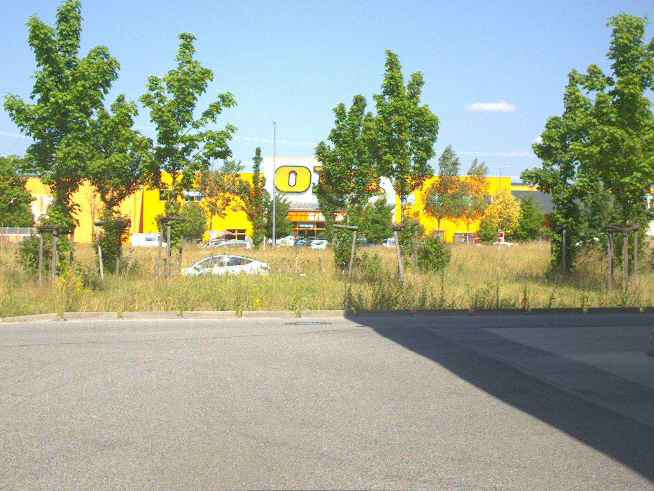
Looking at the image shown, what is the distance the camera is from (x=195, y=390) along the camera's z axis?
1368 cm

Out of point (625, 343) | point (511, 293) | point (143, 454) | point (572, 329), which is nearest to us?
point (143, 454)

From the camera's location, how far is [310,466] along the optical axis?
30.0 feet

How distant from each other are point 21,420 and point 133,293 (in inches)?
712

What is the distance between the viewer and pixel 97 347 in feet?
64.3

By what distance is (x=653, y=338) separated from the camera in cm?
2033

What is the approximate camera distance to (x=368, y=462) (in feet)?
30.7

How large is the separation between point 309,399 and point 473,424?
7.28ft

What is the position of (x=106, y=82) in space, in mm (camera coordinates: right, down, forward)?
(-4756, -3504, 30141)

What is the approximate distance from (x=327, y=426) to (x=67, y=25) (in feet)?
70.1

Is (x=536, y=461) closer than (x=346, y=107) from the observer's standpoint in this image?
Yes

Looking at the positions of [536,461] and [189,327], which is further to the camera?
[189,327]

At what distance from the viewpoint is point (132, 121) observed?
30351 millimetres

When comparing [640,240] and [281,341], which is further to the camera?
[640,240]

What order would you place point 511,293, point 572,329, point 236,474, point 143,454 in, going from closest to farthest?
point 236,474, point 143,454, point 572,329, point 511,293

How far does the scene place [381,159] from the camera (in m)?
38.9

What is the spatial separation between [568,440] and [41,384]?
19.7 ft

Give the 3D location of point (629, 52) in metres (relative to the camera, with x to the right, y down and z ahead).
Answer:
(7.03, -4.46, 32.63)

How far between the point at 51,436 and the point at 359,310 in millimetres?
16449

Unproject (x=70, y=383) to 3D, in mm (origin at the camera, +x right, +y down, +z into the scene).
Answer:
(-2598, 1389, 14176)

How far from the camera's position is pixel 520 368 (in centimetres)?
1581

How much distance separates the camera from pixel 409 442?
403 inches

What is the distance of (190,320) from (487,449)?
16.2 metres
